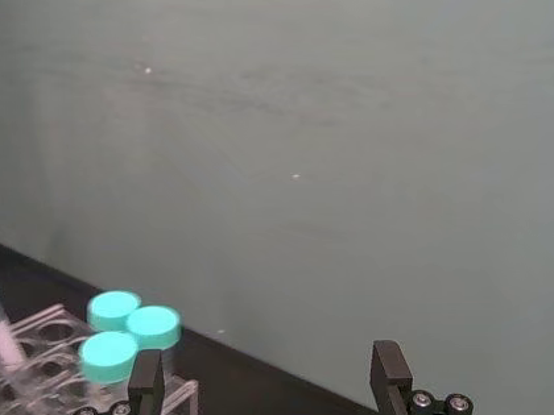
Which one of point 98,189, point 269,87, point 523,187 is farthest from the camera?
point 98,189

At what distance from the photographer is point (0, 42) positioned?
1.097 meters

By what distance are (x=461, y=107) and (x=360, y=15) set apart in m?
0.185

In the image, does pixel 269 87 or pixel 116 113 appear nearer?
pixel 269 87

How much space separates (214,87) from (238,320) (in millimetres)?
447

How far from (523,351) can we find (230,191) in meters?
0.512

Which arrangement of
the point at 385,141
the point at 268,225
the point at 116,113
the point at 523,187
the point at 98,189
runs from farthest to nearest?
the point at 98,189 > the point at 116,113 > the point at 268,225 > the point at 385,141 > the point at 523,187

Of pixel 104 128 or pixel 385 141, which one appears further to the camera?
pixel 104 128

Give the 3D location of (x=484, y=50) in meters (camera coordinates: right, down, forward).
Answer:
(0.256, -0.194, 0.646)

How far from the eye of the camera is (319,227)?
0.851m

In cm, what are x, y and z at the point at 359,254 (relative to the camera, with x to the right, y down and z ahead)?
(12.9, 7.4, 83.1)

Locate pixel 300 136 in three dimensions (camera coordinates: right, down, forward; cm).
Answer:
(3.6, -11.3, 81.8)

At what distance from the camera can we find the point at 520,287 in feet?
2.374

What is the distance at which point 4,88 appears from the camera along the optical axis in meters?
1.139

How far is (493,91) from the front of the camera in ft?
2.151

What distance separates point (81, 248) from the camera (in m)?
1.186

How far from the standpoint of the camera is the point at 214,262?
0.991 m

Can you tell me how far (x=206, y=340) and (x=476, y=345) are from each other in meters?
0.453

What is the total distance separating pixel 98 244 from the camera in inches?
45.26

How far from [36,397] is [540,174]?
1.990 ft

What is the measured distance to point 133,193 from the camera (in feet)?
3.408

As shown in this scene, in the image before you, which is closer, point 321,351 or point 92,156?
point 321,351

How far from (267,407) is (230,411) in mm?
32
